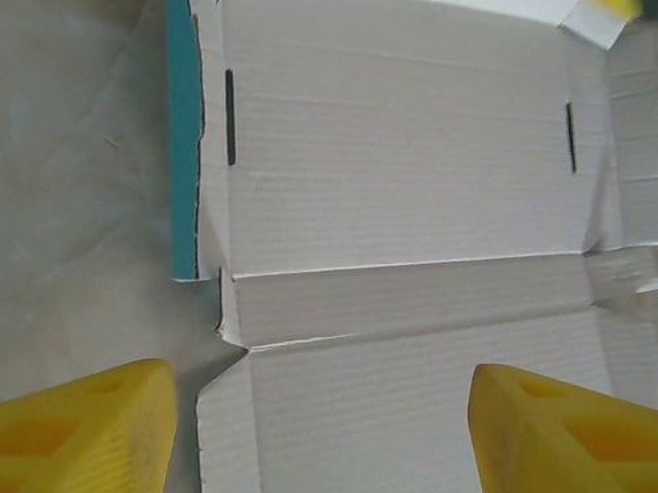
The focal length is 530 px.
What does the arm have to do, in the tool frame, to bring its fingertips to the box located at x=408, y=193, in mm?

40 millimeters to the right, then 36 millimeters down, then 156 millimeters forward.

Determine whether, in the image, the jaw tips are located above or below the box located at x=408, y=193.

Below.

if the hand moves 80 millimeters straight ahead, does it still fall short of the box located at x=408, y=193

Yes.

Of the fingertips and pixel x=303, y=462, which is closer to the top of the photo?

The fingertips.

